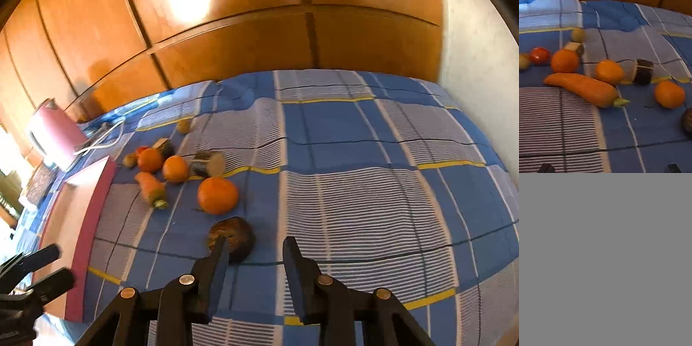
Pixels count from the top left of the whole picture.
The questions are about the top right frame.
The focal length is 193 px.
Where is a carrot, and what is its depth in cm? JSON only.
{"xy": [584, 88], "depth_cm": 23.4}
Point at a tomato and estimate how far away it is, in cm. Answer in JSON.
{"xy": [540, 54], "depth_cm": 26.8}
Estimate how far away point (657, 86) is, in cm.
24.9
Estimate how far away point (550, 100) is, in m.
0.235
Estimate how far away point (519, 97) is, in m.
0.231
